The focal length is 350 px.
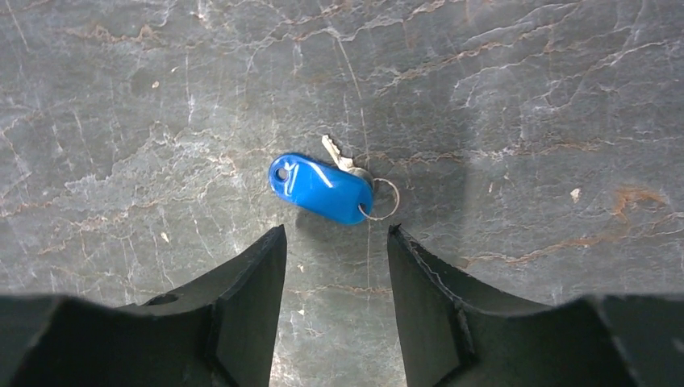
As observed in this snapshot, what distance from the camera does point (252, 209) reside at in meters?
0.165

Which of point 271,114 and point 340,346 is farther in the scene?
point 340,346

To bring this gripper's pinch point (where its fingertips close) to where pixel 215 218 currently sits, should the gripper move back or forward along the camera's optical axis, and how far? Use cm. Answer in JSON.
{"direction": "forward", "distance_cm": 2.0}

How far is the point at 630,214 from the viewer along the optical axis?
0.455ft

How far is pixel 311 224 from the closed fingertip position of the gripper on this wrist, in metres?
0.018

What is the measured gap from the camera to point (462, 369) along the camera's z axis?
2.41 inches

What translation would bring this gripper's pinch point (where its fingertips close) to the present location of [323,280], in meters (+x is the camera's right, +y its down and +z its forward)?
(-0.006, 0.025, 0.018)

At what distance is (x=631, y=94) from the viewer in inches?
5.08

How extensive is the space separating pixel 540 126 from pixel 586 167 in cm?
2.5

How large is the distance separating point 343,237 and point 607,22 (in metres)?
0.131

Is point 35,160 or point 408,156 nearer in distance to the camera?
point 408,156

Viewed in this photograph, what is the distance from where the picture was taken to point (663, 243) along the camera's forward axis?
0.456 feet

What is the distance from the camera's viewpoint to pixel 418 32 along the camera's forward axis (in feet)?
0.447

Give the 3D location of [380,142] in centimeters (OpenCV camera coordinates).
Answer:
(1.7, -2.2, 14.8)

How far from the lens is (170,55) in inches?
6.10

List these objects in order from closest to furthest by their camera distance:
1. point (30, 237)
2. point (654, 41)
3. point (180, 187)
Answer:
point (654, 41), point (180, 187), point (30, 237)

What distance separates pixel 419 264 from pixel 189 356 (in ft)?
0.210

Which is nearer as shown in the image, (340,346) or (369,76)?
(369,76)

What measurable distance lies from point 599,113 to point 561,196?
0.034 metres

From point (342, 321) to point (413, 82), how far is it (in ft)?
0.379

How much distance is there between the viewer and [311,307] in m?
0.172

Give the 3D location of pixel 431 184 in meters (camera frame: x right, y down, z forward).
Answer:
(0.039, -0.004, 0.149)

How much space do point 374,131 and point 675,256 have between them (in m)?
0.131

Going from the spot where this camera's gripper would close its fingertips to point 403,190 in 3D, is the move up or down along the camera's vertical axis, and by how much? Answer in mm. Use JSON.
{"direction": "up", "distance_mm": 18}

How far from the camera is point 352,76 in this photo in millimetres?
144

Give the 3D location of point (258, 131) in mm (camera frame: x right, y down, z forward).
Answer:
(-37, -28, 156)

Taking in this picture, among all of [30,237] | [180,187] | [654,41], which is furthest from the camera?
[30,237]
